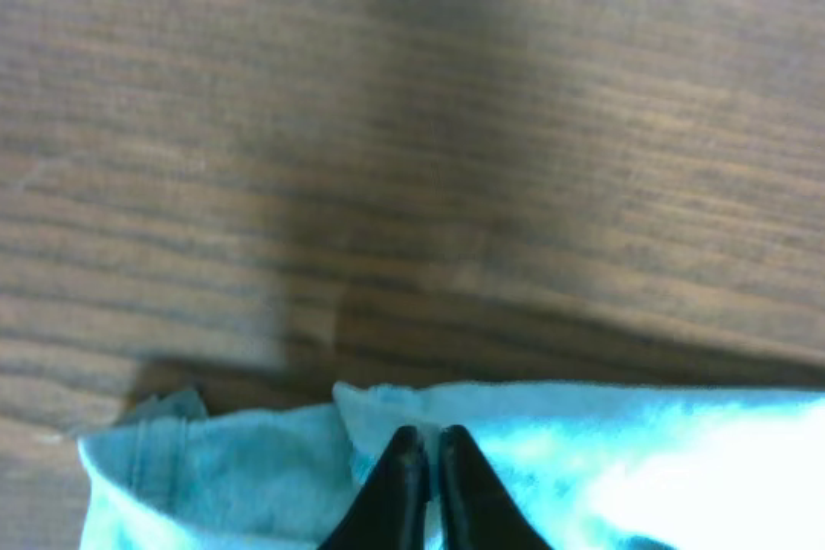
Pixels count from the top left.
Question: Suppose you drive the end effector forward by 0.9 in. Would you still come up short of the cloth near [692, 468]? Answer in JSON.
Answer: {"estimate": true}

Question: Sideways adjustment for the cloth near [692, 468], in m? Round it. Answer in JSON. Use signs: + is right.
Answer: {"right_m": 0.08}

